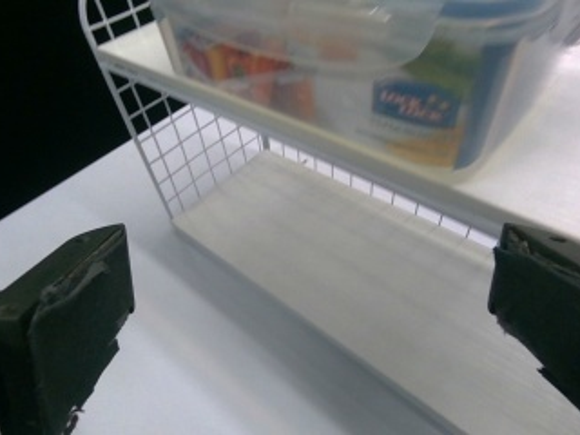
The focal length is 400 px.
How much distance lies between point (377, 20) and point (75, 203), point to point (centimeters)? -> 47.2 centimeters.
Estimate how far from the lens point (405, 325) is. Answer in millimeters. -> 312 millimeters.
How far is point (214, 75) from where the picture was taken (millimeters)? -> 203 millimeters.
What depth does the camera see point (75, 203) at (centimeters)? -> 48.3 centimeters.
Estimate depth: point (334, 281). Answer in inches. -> 13.7 inches.
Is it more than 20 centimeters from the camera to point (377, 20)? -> No.
